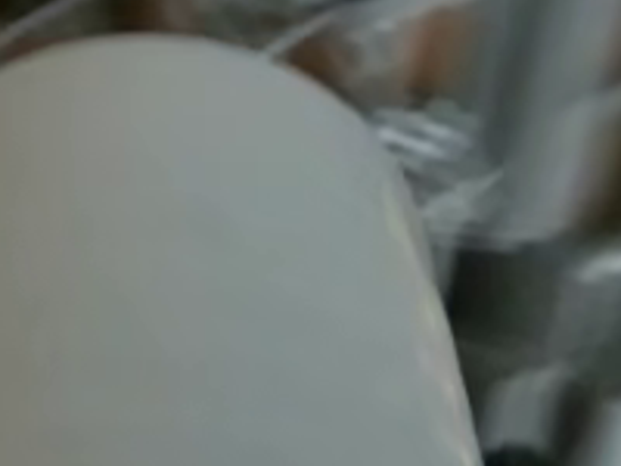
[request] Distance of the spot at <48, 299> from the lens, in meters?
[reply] Around 0.078 m.
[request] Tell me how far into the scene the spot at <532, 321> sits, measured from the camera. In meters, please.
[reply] Around 0.271 m.
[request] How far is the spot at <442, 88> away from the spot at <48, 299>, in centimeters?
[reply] Around 24.9 cm.
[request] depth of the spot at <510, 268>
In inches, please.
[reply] Around 11.2 in.
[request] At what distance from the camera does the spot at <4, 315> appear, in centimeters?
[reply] Around 7.8 cm.
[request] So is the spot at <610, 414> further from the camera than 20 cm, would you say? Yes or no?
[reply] Yes.
